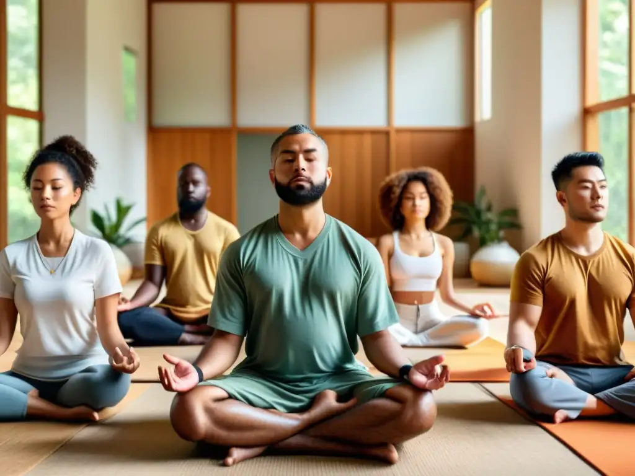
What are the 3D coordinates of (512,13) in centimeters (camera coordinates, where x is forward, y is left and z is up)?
(867, -208, 240)

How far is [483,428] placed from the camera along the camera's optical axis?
2.76 metres

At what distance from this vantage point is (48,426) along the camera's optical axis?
277 centimetres

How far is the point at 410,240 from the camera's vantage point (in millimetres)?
4637

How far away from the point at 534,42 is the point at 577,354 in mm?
5657

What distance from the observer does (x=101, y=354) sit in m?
2.92

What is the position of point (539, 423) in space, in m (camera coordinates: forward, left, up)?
(2.80, -0.76, -0.64)

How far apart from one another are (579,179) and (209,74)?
27.5ft

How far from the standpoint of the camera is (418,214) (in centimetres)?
455

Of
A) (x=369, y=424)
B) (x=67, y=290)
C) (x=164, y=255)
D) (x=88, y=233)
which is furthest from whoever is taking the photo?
(x=88, y=233)

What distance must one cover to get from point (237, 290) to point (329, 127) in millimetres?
8345

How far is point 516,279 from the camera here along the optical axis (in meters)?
3.00

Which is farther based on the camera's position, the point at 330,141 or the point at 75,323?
the point at 330,141

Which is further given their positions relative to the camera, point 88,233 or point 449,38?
point 449,38

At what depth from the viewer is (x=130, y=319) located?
4535mm

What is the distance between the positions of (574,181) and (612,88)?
4.67 meters

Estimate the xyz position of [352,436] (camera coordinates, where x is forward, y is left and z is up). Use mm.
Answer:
(2402, -104, -587)

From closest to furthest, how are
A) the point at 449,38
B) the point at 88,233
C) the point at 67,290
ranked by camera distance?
the point at 67,290
the point at 88,233
the point at 449,38

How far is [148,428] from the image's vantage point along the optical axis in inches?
108

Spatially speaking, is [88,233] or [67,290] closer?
[67,290]

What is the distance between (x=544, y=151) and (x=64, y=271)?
5.99 m

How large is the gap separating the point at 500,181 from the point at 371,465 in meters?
7.56

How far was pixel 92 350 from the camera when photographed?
2895mm
